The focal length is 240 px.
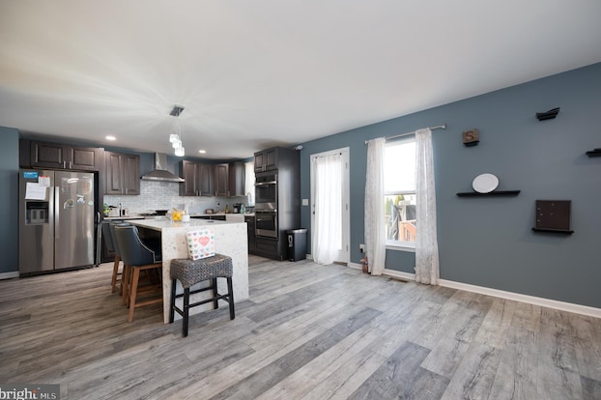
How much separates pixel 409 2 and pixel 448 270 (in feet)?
10.1

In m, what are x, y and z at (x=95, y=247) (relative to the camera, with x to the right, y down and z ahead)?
(-3.89, 0.90, 4.66)

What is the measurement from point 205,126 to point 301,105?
5.84 feet

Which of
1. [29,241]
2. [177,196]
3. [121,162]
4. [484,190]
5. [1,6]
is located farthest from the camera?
[177,196]

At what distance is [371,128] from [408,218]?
5.29ft

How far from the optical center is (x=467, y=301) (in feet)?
9.15

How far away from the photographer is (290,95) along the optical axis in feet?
9.96

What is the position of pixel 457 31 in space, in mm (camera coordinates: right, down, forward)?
(1241, -1333, 1916)

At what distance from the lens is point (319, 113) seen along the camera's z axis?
365 centimetres

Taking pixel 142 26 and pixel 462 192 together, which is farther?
pixel 462 192

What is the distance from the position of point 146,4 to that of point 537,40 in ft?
10.0

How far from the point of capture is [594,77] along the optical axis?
2406 mm

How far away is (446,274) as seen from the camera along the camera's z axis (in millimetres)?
3301

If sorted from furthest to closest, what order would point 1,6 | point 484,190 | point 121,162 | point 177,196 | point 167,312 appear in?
point 177,196
point 121,162
point 484,190
point 167,312
point 1,6

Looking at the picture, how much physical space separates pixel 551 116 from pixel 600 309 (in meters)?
1.99

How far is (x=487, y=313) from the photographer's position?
250 cm

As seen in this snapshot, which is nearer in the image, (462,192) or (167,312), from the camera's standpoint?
(167,312)

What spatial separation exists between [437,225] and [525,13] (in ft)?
7.85

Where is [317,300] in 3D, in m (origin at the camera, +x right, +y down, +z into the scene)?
(0.20, 1.19, 2.87)

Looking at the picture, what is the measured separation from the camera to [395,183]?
12.8 ft

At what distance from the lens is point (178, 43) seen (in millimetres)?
2037

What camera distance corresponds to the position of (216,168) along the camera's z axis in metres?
6.91

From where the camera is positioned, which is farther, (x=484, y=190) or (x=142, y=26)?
(x=484, y=190)
